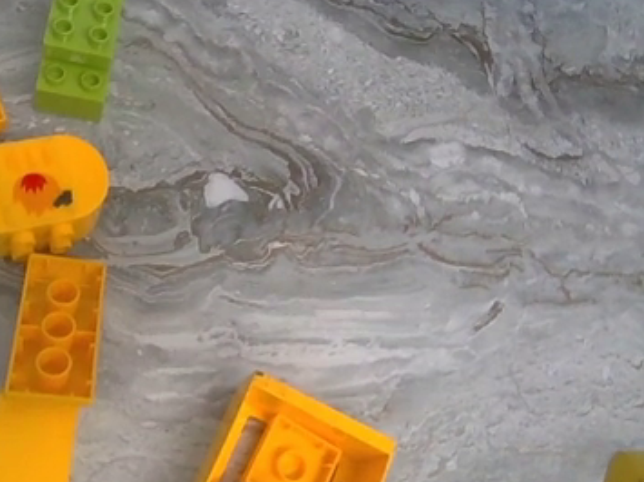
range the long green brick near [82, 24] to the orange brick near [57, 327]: 140 mm.
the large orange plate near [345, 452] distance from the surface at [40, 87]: 209 mm.
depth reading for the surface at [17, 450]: 252 mm.
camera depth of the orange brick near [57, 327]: 273 mm.
